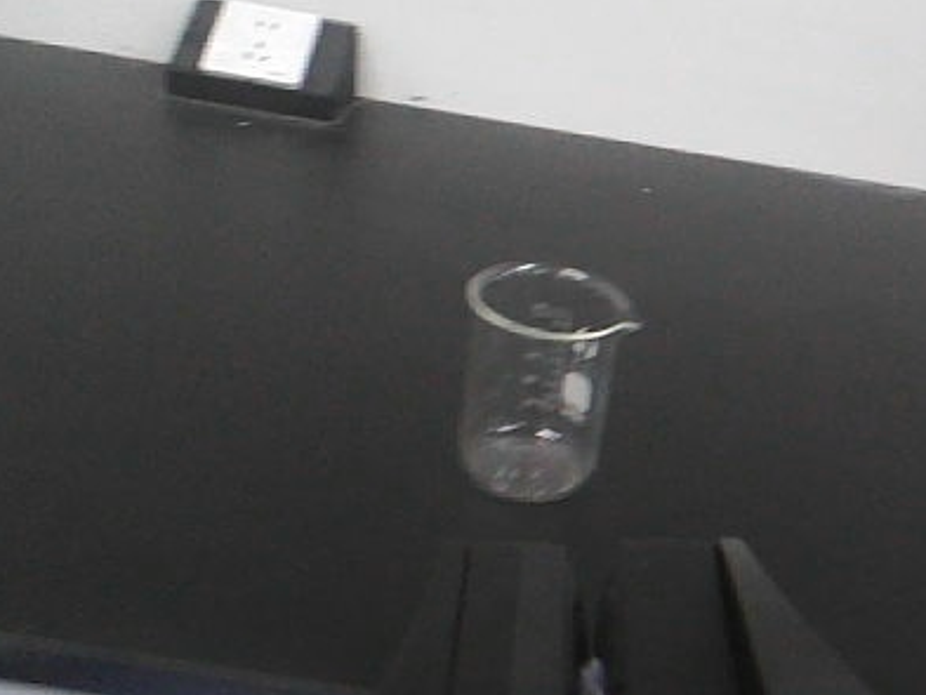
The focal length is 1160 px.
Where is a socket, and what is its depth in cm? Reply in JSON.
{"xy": [248, 55], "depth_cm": 102.0}
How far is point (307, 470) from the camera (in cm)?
55.9
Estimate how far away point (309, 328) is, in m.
0.681
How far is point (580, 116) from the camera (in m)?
1.096
